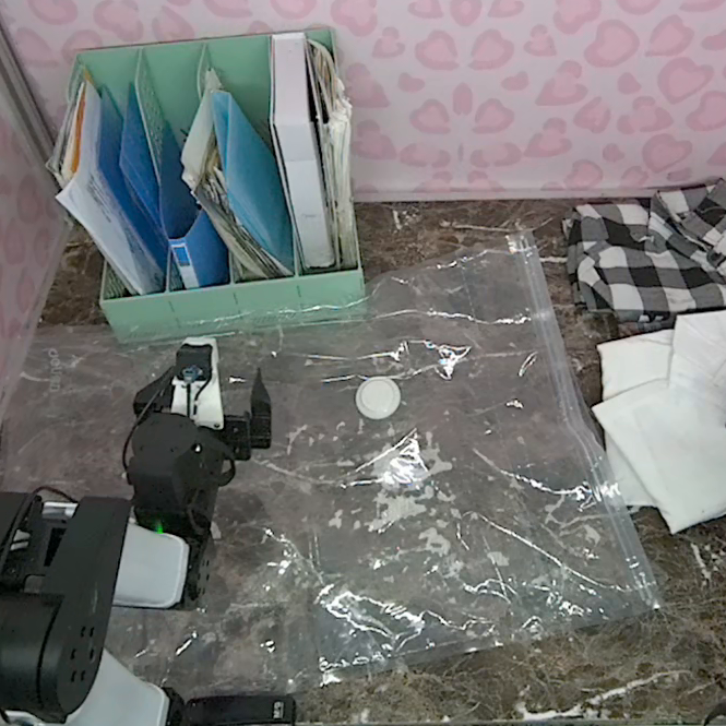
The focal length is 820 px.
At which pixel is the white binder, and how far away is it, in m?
(294, 106), 0.965 m
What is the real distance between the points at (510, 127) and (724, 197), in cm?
32.9
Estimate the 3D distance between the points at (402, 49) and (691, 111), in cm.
42.3
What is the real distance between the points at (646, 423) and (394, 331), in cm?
34.0
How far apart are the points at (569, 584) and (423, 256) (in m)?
0.487
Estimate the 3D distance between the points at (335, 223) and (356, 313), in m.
0.120
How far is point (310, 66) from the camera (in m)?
1.018
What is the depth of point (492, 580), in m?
0.861
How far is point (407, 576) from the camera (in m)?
0.877
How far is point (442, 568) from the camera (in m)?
0.882
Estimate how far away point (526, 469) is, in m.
0.962
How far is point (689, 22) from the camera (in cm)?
105.9
